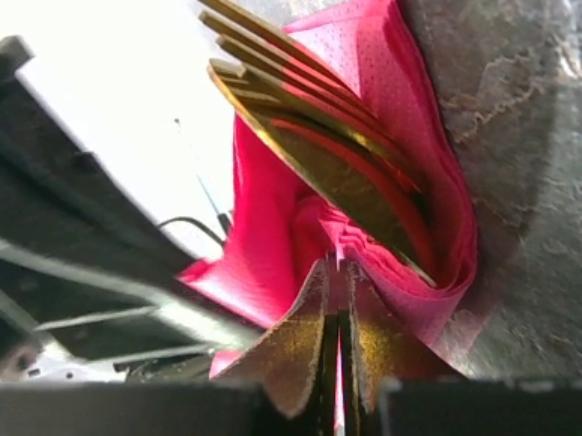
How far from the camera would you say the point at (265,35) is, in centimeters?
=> 9.8
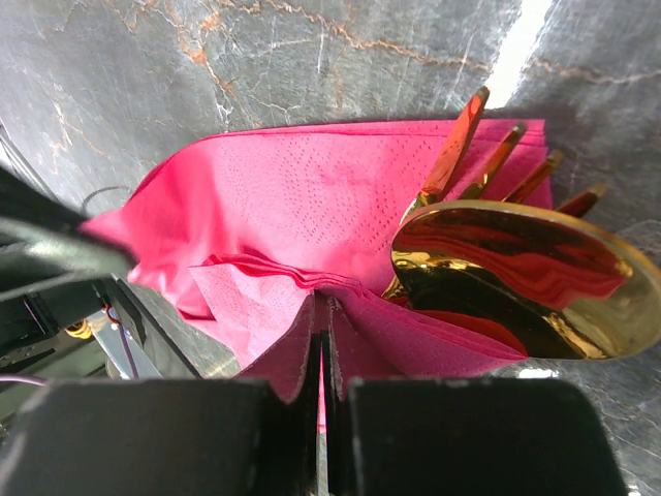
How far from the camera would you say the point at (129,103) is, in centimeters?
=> 20.2
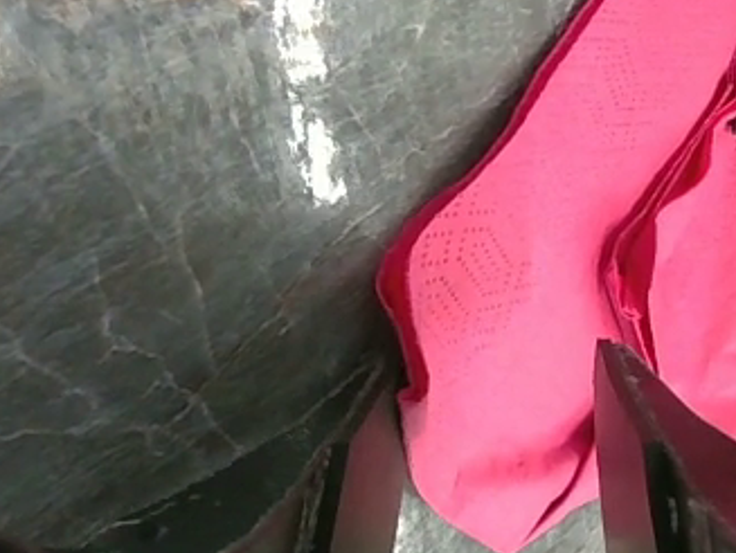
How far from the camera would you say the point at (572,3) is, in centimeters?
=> 15.5
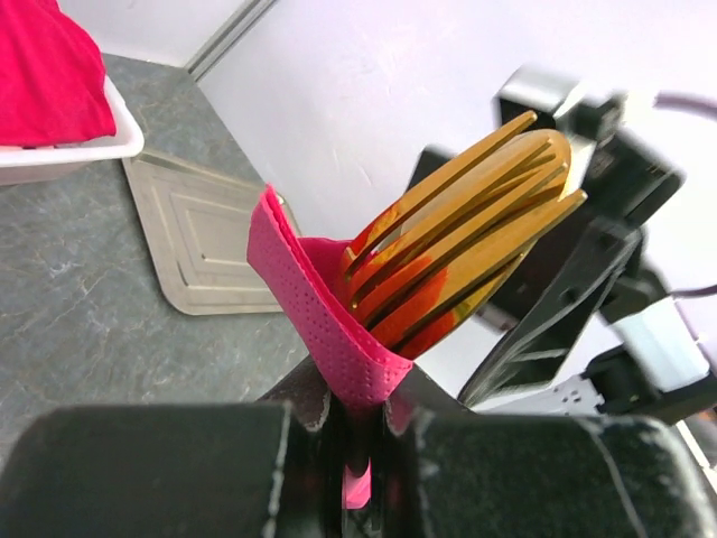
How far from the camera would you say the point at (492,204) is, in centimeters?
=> 9.9
